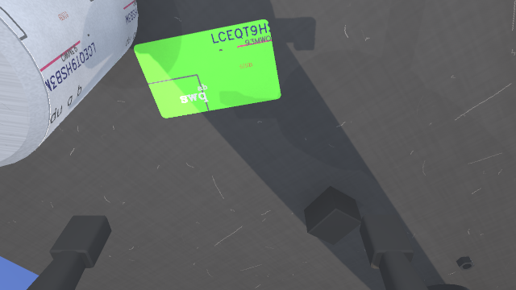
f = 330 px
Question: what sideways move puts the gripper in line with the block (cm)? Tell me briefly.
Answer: Roughly 6.4 cm to the right for the block.

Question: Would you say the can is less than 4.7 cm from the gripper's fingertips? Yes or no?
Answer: no

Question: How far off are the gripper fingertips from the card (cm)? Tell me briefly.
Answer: The gap is 13.5 cm.

